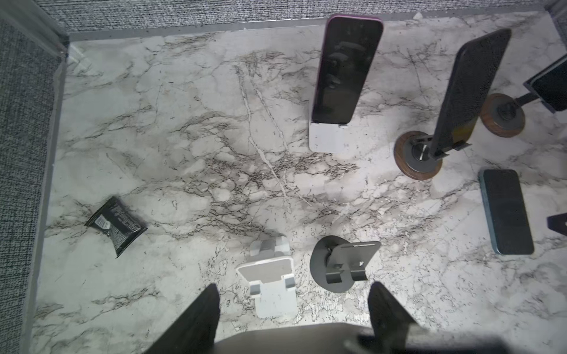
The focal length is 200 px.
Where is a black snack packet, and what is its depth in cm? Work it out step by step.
Location: (113, 220)
Opposite edges: (99, 209), (131, 241)
Size in the image = sqrt((131 - 99)^2 + (241 - 209)^2) = 45 px
True size ≈ 7.4 cm
Depth = focal length * true size / size in the image = 200 * 7.4 / 45 = 32.9 cm
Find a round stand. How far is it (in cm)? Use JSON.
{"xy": [420, 167], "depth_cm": 37.2}
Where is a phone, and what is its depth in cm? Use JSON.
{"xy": [503, 199], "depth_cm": 36.7}
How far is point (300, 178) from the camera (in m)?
0.368
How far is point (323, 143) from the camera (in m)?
0.376
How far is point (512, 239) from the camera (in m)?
0.353
